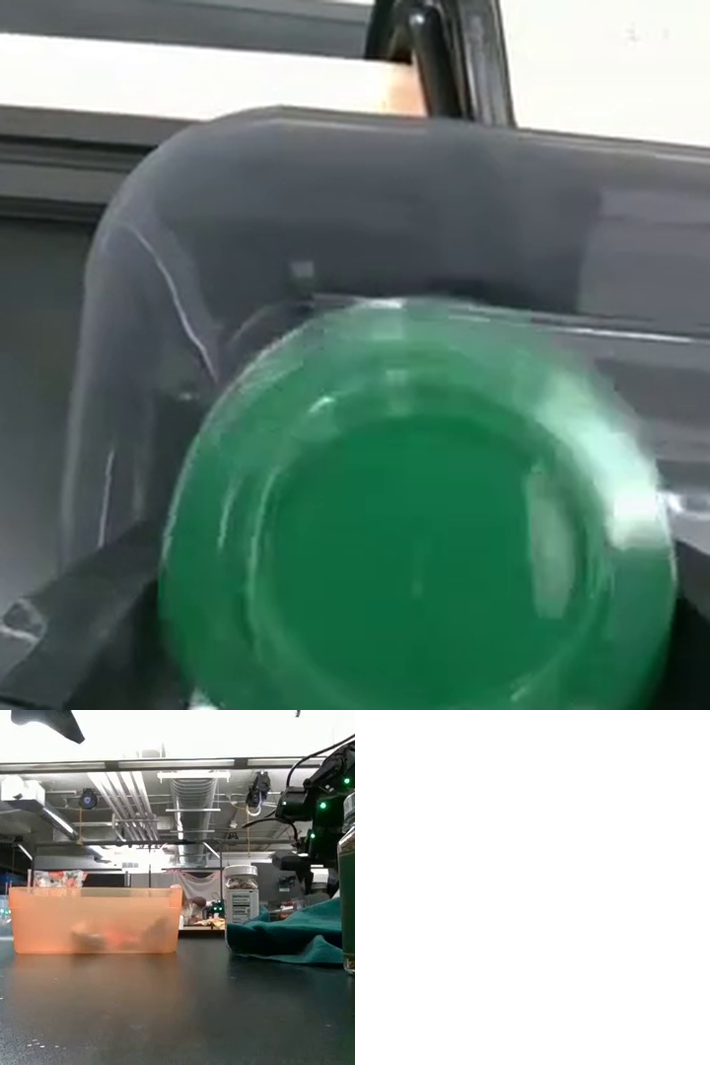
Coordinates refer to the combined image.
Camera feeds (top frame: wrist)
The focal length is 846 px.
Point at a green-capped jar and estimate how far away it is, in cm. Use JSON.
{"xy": [403, 558], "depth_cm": 7.3}
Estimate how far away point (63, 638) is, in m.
0.068
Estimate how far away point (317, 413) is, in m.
0.073
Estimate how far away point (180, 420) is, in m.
0.112
